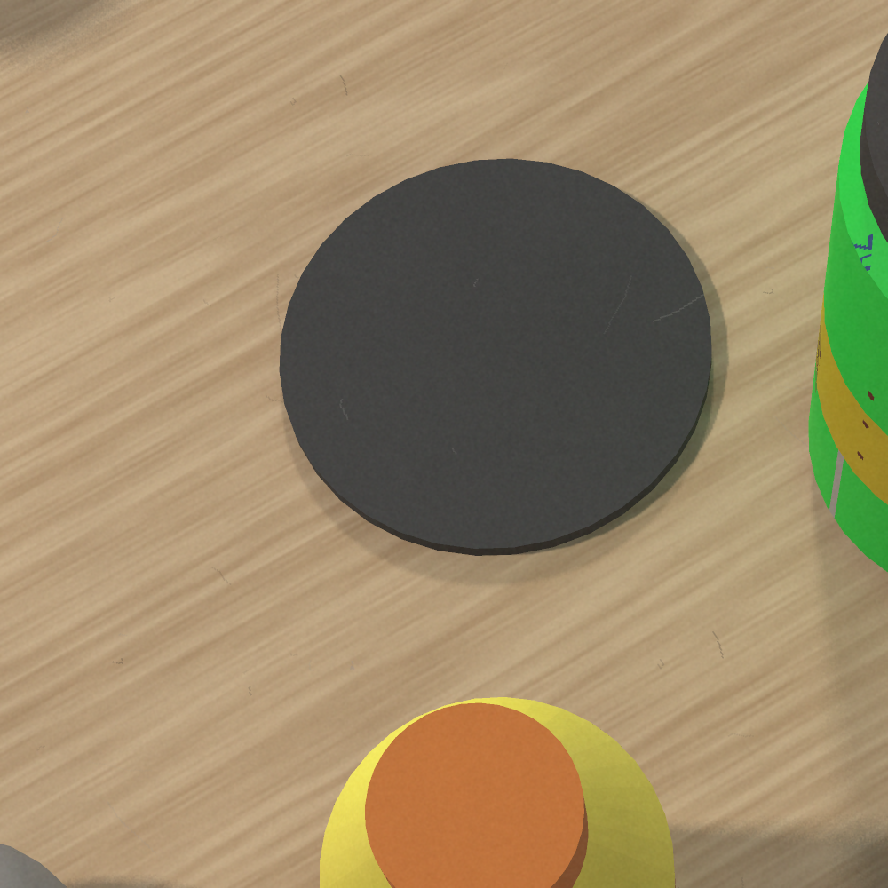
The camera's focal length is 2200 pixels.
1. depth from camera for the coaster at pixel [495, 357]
17.8 in.
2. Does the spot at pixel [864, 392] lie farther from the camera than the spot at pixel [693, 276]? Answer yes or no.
No.
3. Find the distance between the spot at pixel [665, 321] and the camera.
17.8 in.
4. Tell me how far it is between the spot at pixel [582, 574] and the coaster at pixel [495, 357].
2.0 in.
